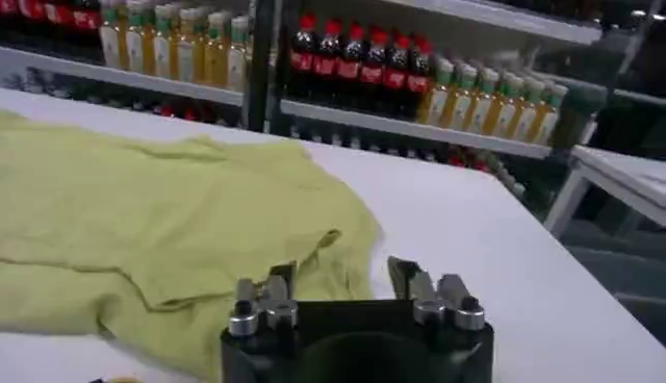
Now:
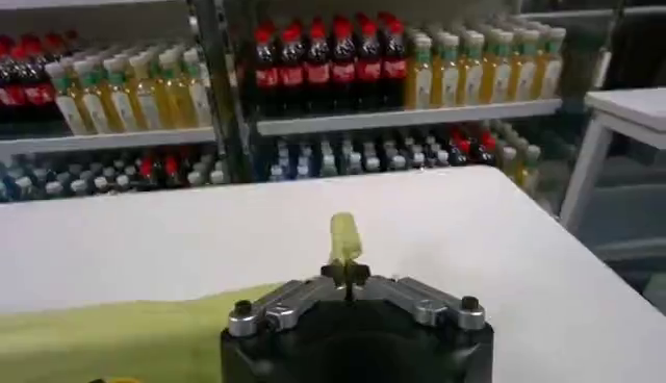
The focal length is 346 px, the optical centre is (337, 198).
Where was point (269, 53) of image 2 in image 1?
[308, 40]
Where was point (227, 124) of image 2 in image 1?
[256, 92]
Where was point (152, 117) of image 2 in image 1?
[186, 69]
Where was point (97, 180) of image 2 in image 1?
hidden
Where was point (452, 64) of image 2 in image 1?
[466, 92]
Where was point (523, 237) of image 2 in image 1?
[506, 223]
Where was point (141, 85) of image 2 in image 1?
[183, 37]
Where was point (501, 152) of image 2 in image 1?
hidden
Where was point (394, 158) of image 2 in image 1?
hidden
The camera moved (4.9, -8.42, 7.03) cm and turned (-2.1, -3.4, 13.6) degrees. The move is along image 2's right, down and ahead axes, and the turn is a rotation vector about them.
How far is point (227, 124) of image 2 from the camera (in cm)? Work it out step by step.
Match in image 1: (256, 92)
Lens distortion: small
With the camera's turn undone = (256, 92) rotated by (2.1, 3.4, -13.6) degrees = (253, 99)
Shift in x = 253 - 227 = 26 px
Pixels from centre = 253 - 337 = -84 px
Depth = (focal length * move right - pixels from centre * move ahead) / shift = (346 * 4.9 - (-84) * 7.03) / 26 = (1695.4 - (-590.52)) / 26 = 2285.92 / 26 = 87.9 cm
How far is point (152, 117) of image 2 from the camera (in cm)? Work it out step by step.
Match in image 1: (186, 69)
Lens distortion: small
With the camera's turn undone = (186, 69) rotated by (2.1, 3.4, -13.6) degrees = (181, 95)
Shift in x = 181 - 152 = 29 px
Pixels from centre = 181 - 337 = -156 px
Depth = (focal length * move right - pixels from centre * move ahead) / shift = (346 * 4.9 - (-156) * 7.03) / 29 = (1695.4 - (-1096.68)) / 29 = 2792.08 / 29 = 96.3 cm
